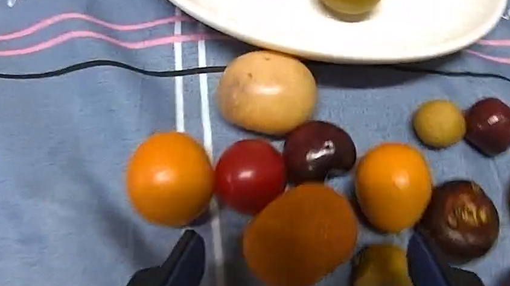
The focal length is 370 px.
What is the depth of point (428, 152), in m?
0.187
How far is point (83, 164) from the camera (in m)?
0.155
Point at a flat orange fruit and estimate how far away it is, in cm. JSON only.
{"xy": [299, 235], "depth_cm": 12.4}
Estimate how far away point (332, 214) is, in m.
0.129
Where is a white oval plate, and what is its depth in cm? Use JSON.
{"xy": [244, 10], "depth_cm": 19.8}
